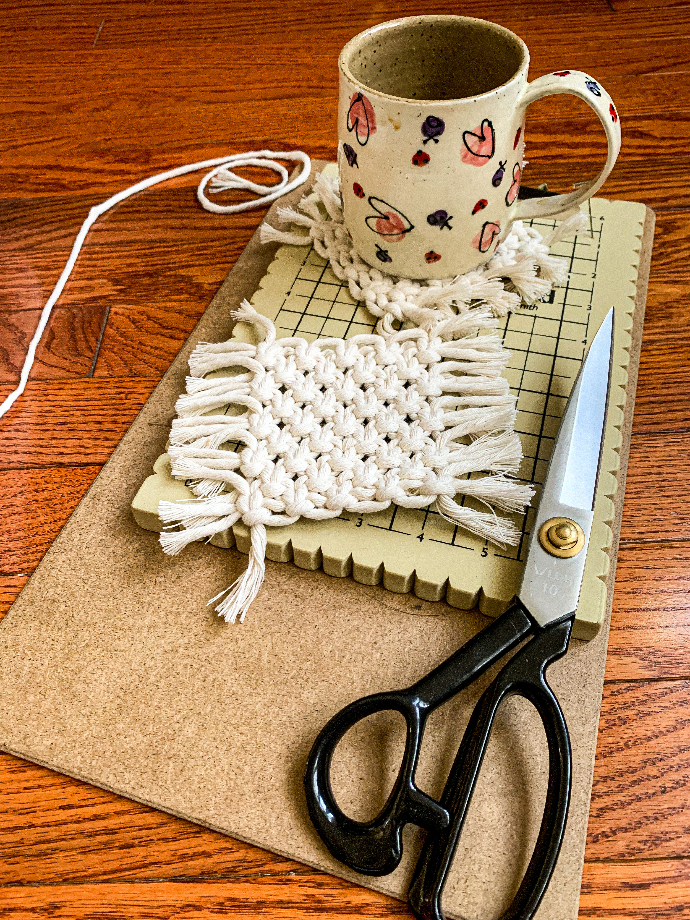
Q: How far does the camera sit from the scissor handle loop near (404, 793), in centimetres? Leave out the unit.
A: 44.5
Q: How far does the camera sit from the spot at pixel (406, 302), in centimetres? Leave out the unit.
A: 59.0
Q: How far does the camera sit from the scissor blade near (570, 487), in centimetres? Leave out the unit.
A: 49.9
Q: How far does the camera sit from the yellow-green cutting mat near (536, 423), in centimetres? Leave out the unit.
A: 54.8
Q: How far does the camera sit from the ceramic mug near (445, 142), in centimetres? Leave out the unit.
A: 53.9
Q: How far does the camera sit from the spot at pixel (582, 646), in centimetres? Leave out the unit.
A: 49.6
